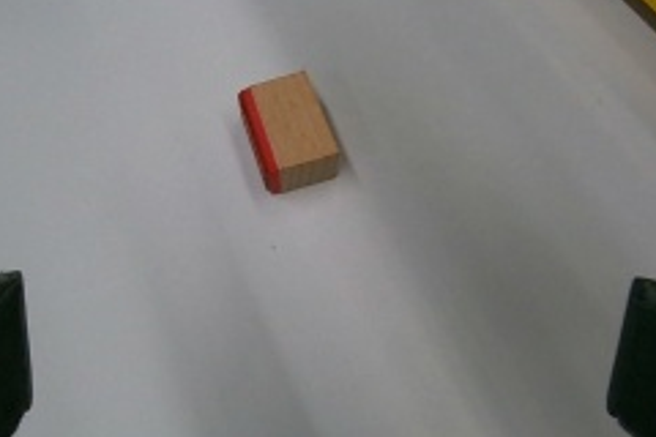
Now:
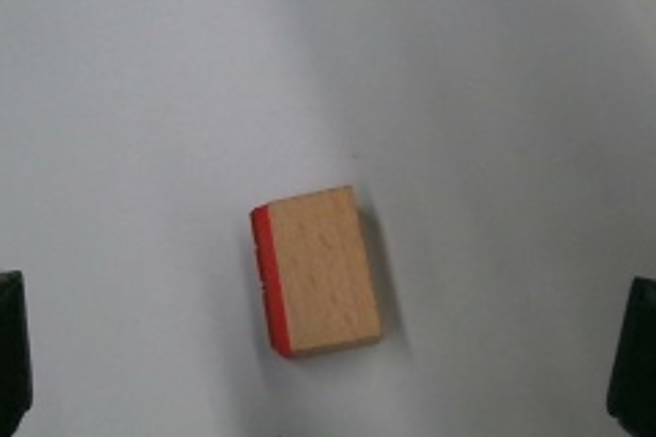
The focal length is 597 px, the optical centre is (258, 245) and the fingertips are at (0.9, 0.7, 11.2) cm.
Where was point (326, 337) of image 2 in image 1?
[301, 158]
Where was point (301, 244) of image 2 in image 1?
[277, 107]
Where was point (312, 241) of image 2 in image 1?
[284, 104]
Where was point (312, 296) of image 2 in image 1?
[289, 136]
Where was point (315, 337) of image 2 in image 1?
[294, 159]
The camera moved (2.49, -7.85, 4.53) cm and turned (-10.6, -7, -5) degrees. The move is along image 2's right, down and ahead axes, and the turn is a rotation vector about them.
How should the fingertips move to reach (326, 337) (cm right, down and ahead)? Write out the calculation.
Match in image 1: (301, 158)
Lens distortion: small
Corrected for the turn = (301, 158) rotated by (10.6, 7, 5) degrees = (392, 46)
Shift in y = 46 - 337 = -291 px
Pixels from centre = 46 - 245 = -199 px
Depth = (focal length * move down - pixels from centre * move ahead) / shift = (597 * (-7.85) - (-199) * 4.53) / (-291) = (-4686.45 - (-901.47)) / (-291) = -3784.98 / (-291) = 13.0 cm
Right of the camera = (x - centre x) * depth / focal length = (326 - 258) * 13.0 / 597 = 1.5 cm
Down from the camera = (y - centre y) * depth / focal length = (337 - 245) * 13.0 / 597 = 2.0 cm
From the fingertips = (right, down, depth) - fingertips = (1.5, 2.0, 13.0) - (0.9, 0.7, 11.2) = (0.6, 1.3, 1.8) cm
Is that point where the fingertips would close? no
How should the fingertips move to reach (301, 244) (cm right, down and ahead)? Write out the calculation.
Match in image 1: (277, 107)
Lens distortion: small
Corrected for the turn = (277, 107) rotated by (10.6, 7, 5) degrees = (372, -13)
Shift in y = -13 - 244 = -257 px
Pixels from centre = -13 - 245 = -258 px
Depth = (focal length * move down - pixels from centre * move ahead) / shift = (597 * (-7.85) - (-258) * 4.53) / (-257) = (-4686.45 - (-1168.74)) / (-257) = -3517.71 / (-257) = 13.7 cm
Right of the camera = (x - centre x) * depth / focal length = (301 - 258) * 13.7 / 597 = 1.0 cm
Down from the camera = (y - centre y) * depth / focal length = (244 - 245) * 13.7 / 597 = 0.0 cm
From the fingertips = (right, down, depth) - fingertips = (1.0, 0.0, 13.7) - (0.9, 0.7, 11.2) = (0.1, -0.7, 2.5) cm
Is that point where the fingertips would close? no
